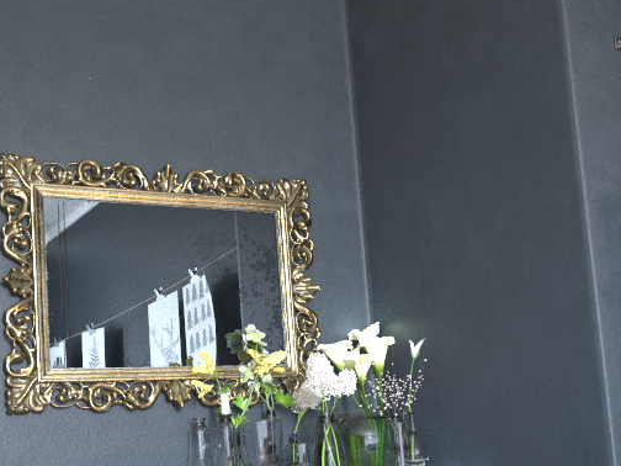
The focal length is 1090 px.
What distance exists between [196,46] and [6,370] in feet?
4.19

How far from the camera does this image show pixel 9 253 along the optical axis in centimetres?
322

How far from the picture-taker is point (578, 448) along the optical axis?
9.46 feet

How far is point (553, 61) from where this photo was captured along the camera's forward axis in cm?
307

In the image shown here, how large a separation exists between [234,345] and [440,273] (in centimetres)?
70

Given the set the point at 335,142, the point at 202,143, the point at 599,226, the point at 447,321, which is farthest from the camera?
the point at 335,142

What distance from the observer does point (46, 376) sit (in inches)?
125

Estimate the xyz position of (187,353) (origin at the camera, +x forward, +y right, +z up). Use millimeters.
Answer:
(3433, -386, -379)

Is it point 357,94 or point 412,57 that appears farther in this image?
point 357,94

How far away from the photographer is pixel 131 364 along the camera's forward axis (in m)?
3.33

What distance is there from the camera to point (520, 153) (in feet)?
10.4

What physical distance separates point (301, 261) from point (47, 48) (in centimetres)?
106

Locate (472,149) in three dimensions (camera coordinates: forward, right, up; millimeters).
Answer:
(3366, 497, 253)

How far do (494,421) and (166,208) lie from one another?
1228mm

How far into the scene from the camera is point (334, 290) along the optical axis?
3.77 meters

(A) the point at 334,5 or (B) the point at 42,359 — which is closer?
(B) the point at 42,359

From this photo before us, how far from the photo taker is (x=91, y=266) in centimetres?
335

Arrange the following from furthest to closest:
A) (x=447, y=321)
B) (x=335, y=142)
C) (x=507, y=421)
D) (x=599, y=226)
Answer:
(x=335, y=142), (x=447, y=321), (x=507, y=421), (x=599, y=226)

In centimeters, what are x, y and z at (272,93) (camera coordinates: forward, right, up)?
(384, -13, 48)

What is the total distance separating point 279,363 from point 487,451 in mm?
764

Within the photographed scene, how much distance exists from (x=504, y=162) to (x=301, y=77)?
0.97 m

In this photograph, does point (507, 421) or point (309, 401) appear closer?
point (507, 421)

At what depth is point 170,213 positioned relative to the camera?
3.52m
